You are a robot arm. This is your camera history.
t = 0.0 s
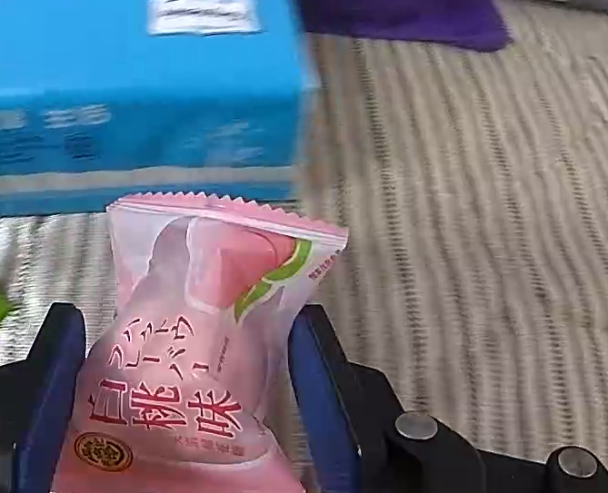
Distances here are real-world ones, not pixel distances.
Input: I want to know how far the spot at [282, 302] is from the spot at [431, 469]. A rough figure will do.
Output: approximately 5 centimeters
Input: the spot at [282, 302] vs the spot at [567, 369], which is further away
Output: the spot at [567, 369]
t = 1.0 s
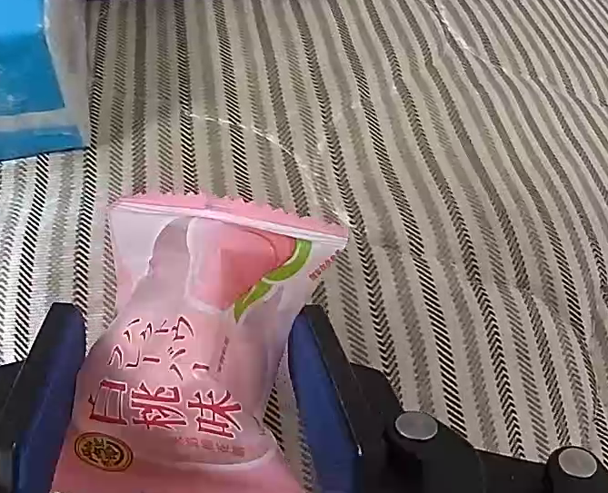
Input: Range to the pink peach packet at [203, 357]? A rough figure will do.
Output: approximately 10 centimeters
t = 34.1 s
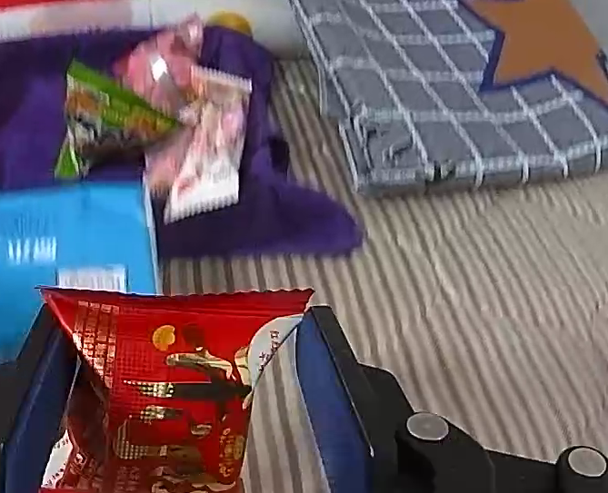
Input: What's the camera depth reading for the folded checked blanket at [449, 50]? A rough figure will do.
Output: approximately 40 centimeters
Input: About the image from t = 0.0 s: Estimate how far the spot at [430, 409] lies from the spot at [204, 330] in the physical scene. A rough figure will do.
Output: approximately 8 centimeters
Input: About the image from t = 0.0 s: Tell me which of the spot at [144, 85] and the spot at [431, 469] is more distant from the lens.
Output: the spot at [144, 85]
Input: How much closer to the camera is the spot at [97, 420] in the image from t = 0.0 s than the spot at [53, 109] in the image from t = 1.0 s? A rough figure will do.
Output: 4 centimeters
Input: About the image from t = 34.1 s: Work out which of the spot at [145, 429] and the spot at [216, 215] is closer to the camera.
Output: the spot at [145, 429]
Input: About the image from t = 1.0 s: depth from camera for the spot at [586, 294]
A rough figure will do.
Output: approximately 16 centimeters
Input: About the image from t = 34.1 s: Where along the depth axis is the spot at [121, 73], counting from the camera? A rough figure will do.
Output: approximately 35 centimeters
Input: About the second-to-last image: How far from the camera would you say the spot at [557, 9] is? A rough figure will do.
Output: approximately 24 centimeters
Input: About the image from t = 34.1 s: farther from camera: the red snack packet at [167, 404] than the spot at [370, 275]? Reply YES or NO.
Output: NO
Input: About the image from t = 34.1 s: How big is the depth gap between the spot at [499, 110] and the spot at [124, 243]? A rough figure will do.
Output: approximately 16 centimeters
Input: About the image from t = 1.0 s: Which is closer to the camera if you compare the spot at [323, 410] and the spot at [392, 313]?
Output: the spot at [323, 410]
